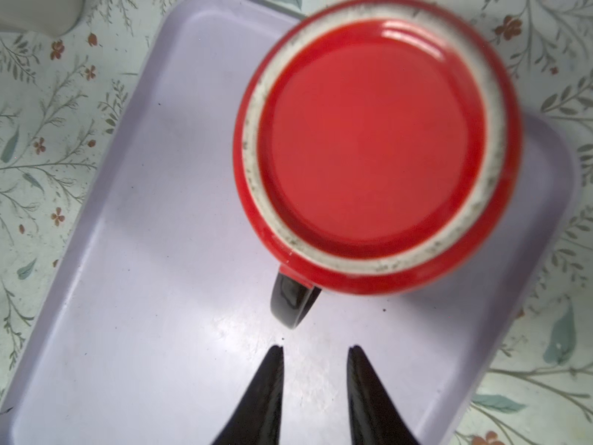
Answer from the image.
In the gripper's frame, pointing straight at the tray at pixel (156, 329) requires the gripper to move down.
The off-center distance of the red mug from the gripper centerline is 1.8 cm right.
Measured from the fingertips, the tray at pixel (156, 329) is 14.2 cm away.
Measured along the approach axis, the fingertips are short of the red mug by 0.8 cm.
